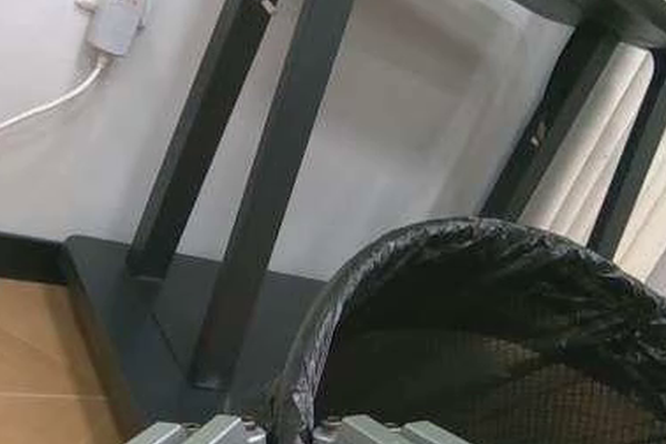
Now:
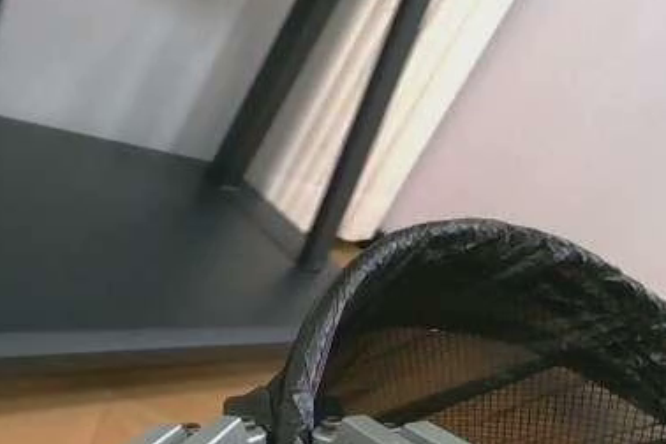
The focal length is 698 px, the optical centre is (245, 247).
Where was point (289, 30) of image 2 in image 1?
[509, 180]
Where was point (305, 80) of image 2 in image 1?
[523, 222]
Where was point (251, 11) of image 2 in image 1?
[467, 161]
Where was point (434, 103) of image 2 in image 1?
[657, 235]
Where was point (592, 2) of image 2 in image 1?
out of view
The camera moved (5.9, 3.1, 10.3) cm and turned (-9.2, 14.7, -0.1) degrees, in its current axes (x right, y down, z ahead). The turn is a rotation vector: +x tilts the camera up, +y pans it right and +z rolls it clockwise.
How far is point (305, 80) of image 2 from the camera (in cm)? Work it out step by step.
Same point in image 1: (523, 222)
Lens distortion: small
Without the rotation = (523, 222) rotated by (9.2, -14.7, 0.1) degrees = (334, 113)
Disparity in y = 113 - 80 = 33 px
Pixels from centre = 113 - 247 = -134 px
Depth = (focal length · move down - pixels from centre · move ahead) / disparity = (698 · 3.1 - (-134) · 10.3) / 33 = (2163.8 - (-1380.2)) / 33 = 3544 / 33 = 107.4 cm
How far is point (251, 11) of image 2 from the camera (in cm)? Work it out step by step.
Same point in image 1: (467, 161)
Lens distortion: small
Without the rotation = (467, 161) rotated by (9.2, -14.7, 0.1) degrees = (285, 50)
Disparity in y = 50 - 11 = 39 px
Pixels from centre = 50 - 247 = -197 px
Depth = (focal length · move down - pixels from centre · move ahead) / disparity = (698 · 3.1 - (-197) · 10.3) / 39 = (2163.8 - (-2029.1)) / 39 = 4192.9 / 39 = 107.5 cm
